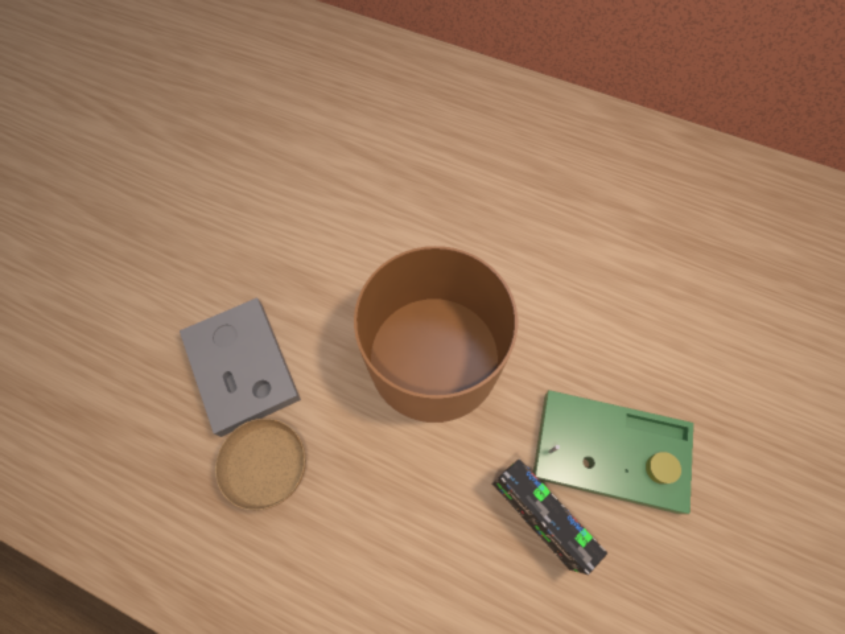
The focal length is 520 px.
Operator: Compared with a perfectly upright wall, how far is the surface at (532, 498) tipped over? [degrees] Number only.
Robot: 89
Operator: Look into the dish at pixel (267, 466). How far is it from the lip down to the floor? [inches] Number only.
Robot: 1
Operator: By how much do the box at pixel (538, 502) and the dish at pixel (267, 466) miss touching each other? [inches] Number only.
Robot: 10
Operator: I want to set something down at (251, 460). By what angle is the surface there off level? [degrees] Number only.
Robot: 0
